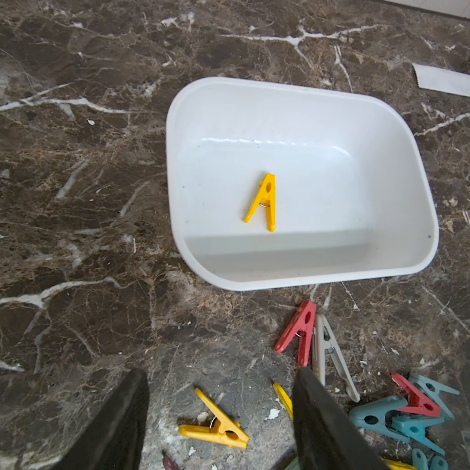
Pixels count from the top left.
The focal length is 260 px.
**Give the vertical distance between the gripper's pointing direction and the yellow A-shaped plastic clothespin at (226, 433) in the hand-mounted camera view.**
Down 14.1 cm.

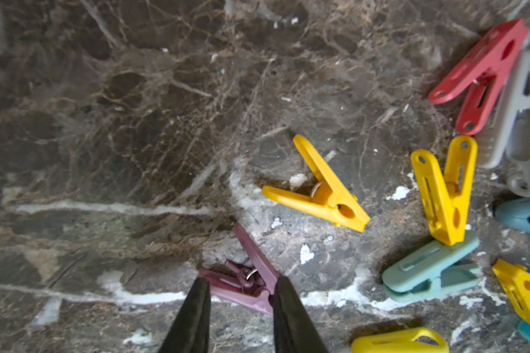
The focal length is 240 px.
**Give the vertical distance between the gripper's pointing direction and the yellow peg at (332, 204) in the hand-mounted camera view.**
Up 1.6 cm.

